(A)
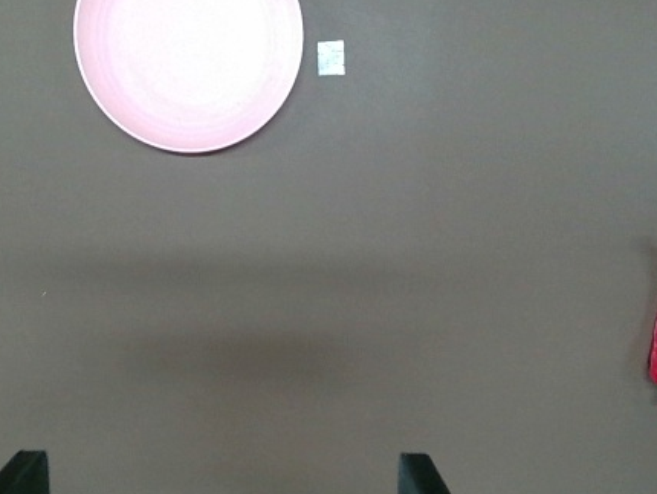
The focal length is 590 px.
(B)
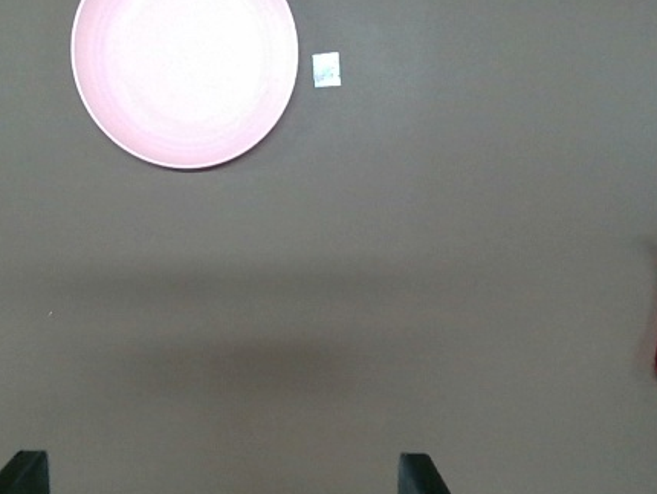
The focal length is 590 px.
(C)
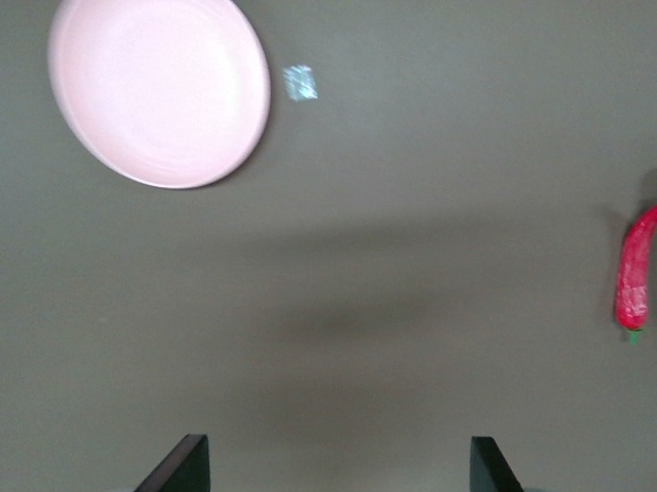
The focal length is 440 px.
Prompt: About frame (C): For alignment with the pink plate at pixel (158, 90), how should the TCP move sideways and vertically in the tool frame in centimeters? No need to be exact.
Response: You'd go 20 cm to the left and 23 cm up.

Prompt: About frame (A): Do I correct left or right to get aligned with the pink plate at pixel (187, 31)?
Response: Pretty sure it's left.

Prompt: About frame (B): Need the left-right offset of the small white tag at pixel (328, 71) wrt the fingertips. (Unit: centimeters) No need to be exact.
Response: My estimate is 7 cm to the right.

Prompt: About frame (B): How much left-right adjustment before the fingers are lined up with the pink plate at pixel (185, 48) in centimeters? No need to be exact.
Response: Roughly 6 cm to the left.

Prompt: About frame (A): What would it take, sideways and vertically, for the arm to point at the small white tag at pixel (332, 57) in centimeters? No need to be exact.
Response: 7 cm to the right and 20 cm up.

